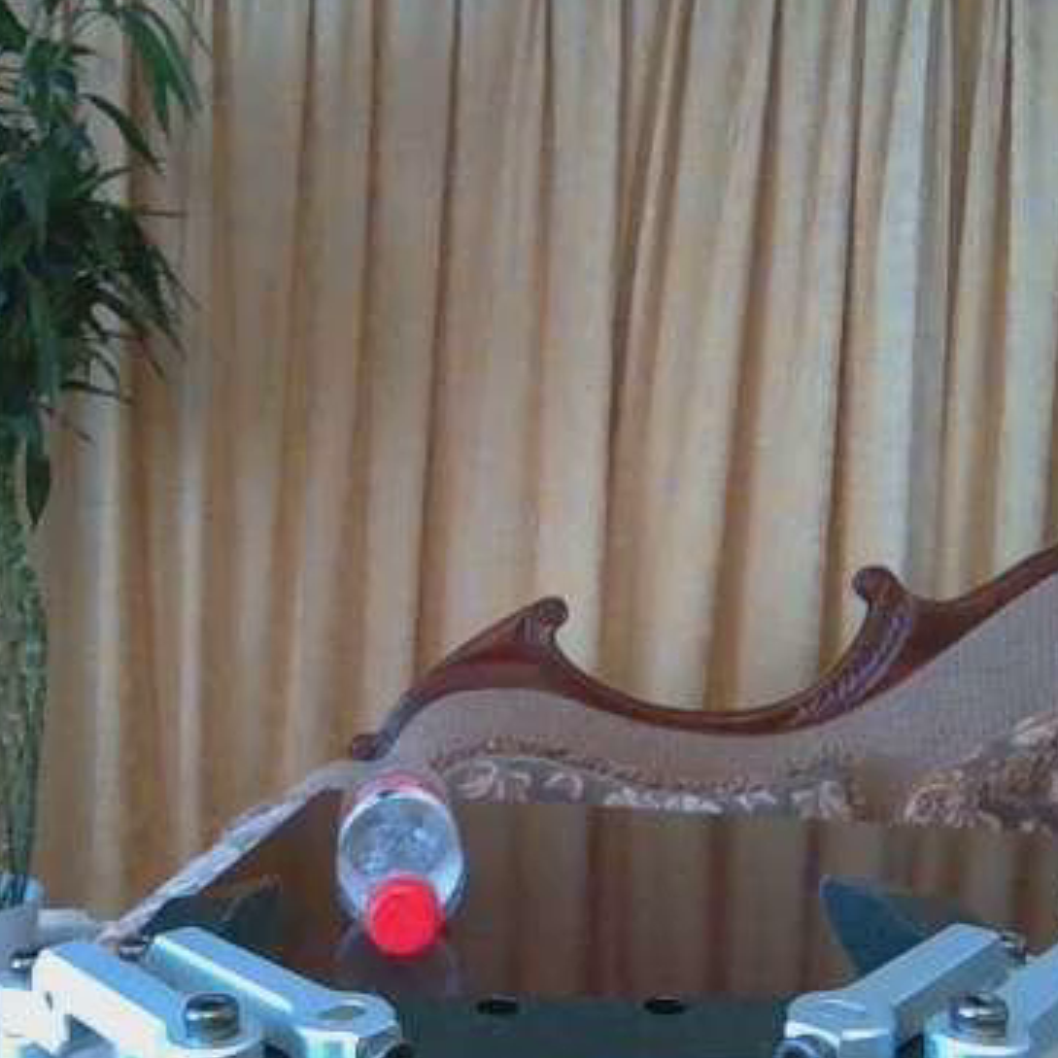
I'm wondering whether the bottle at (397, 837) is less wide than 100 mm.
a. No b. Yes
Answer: b
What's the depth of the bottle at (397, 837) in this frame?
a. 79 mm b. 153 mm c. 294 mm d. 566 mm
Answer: d
